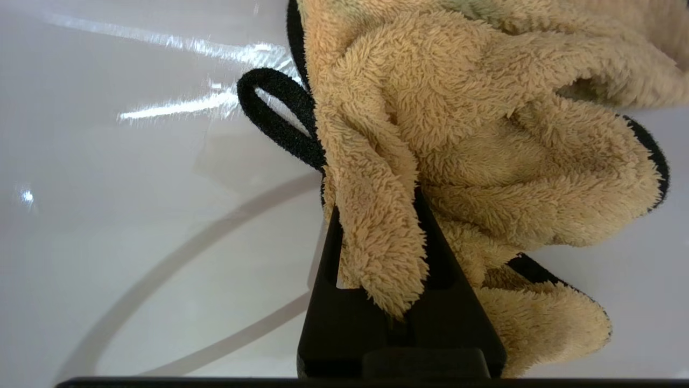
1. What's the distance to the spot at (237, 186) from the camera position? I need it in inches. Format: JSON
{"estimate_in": 5.4}
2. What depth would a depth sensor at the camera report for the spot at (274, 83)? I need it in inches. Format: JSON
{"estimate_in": 5.0}
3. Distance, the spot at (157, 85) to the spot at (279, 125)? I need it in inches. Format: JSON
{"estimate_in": 1.8}
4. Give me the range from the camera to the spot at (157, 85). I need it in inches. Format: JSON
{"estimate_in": 5.0}
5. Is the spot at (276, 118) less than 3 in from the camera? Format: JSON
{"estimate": false}
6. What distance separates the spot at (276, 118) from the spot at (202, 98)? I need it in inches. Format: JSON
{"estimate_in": 1.1}
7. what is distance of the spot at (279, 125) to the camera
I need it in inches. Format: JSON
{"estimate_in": 5.2}
